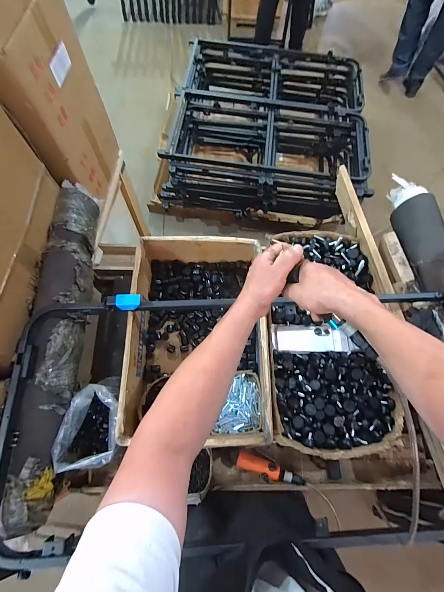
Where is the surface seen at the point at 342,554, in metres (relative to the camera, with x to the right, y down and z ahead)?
(0.654, 1.407, 1.517)

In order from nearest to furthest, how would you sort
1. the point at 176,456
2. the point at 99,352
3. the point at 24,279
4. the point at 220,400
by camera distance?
the point at 176,456 → the point at 220,400 → the point at 24,279 → the point at 99,352

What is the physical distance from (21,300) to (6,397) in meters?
0.23

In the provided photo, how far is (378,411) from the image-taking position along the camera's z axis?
2.289 feet

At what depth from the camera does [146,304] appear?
0.66 metres

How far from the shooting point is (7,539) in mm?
535

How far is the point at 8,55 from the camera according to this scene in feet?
1.80

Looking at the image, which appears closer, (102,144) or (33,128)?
(33,128)

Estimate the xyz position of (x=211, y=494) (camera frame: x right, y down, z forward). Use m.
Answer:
(-0.028, 0.527, 0.741)

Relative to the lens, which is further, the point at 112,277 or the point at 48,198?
the point at 112,277

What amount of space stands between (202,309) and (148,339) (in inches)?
7.29

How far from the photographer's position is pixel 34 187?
2.238 feet

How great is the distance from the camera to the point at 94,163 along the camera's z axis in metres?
0.93

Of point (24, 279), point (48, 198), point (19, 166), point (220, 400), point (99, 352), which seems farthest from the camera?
point (99, 352)

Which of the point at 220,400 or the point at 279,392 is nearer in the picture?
the point at 220,400

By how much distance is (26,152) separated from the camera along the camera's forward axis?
649mm

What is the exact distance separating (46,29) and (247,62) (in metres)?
1.60

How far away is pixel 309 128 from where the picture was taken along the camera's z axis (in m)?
1.70

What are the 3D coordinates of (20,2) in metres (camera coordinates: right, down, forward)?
(-0.409, -0.595, 0.565)

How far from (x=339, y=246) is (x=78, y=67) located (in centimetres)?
90.9

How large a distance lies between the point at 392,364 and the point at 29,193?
80.7 cm

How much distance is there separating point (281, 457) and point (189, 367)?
557 millimetres

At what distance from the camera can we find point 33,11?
604 millimetres
